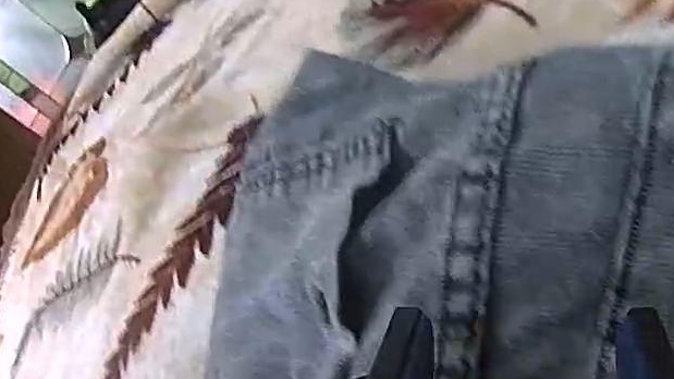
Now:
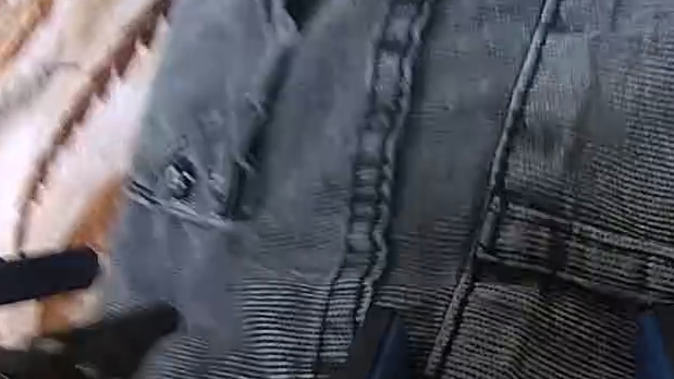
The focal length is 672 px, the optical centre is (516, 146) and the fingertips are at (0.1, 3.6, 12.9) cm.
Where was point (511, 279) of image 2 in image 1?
out of view
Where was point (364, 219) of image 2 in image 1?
out of view
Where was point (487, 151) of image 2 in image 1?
out of view
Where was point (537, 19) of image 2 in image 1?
[595, 328]
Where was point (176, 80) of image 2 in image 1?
[235, 351]
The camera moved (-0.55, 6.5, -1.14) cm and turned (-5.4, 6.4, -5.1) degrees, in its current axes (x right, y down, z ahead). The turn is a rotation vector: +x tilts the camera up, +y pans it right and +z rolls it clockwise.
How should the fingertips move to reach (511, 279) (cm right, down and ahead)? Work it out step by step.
Same point in image 1: out of view, so can't triangulate
Depth ≈ 12.4 cm
Right of the camera = (x - centre x) * depth / focal length = (511 - 516) * 12.4 / 672 = -0.1 cm
Down from the camera = (y - centre y) * depth / focal length = (279 - 146) * 12.4 / 672 = 2.5 cm
Offset = (right, down, depth) - fingertips = (-0.1, 2.5, 12.4) - (0.1, 3.6, 12.9) = (-0.2, -1.1, -0.5) cm
Between the fingers? maybe
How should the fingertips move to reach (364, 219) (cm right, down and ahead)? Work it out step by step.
Same point in image 1: out of view, so can't triangulate
Depth ≈ 14.1 cm
Right of the camera = (x - centre x) * depth / focal length = (364 - 516) * 14.1 / 672 = -3.2 cm
Down from the camera = (y - centre y) * depth / focal length = (219 - 146) * 14.1 / 672 = 1.5 cm
Offset = (right, down, depth) - fingertips = (-3.2, 1.5, 14.1) - (0.1, 3.6, 12.9) = (-3.3, -2.1, 1.2) cm
Between the fingers? no
